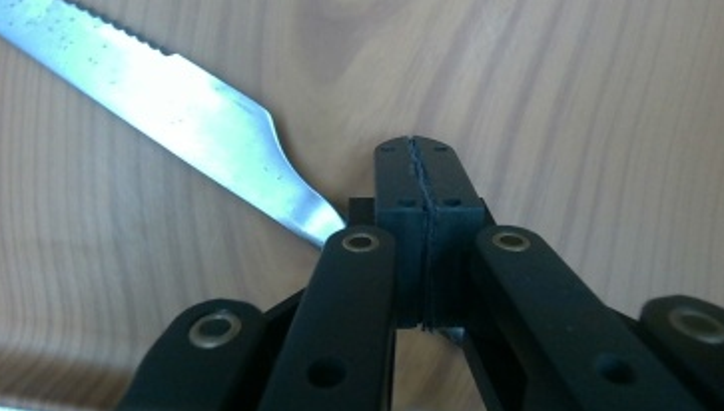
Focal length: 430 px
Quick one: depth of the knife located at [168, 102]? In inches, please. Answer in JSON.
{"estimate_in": 4.2}
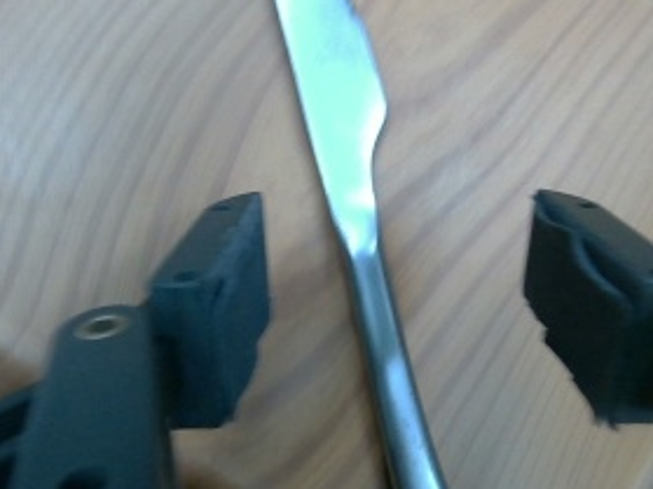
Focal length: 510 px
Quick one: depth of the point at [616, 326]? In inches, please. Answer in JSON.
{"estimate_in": 2.8}
